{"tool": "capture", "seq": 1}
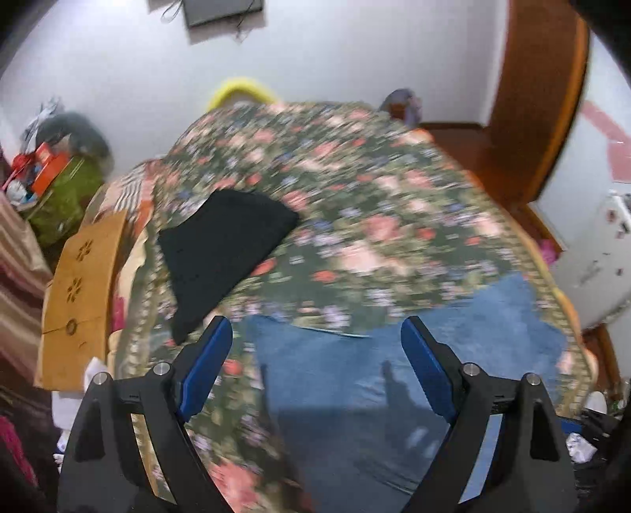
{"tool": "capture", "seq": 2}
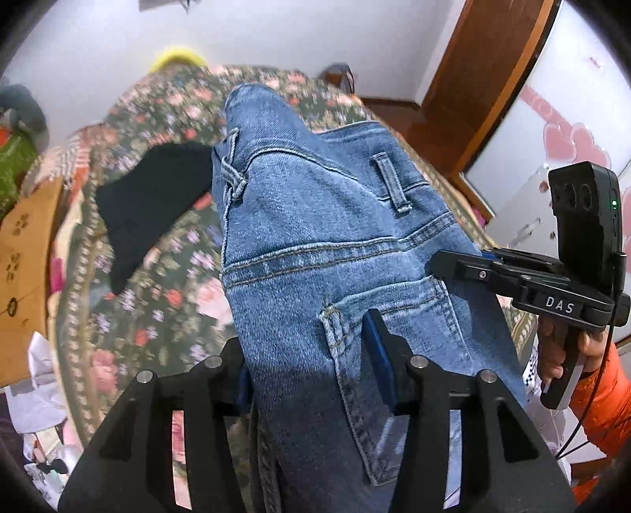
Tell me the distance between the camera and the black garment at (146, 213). About 0.292 meters
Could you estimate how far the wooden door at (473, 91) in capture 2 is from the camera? About 1.361 meters
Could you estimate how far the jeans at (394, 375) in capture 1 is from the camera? About 0.193 meters
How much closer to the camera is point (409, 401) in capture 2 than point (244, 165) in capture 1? 0.452 meters
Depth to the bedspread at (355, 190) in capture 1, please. About 0.416 meters
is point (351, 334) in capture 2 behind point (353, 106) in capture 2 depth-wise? No
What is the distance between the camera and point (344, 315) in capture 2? About 0.104 meters
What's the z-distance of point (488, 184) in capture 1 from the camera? About 1.259 meters
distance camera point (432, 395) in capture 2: About 0.060 meters
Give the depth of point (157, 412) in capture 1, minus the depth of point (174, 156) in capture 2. -0.317 meters
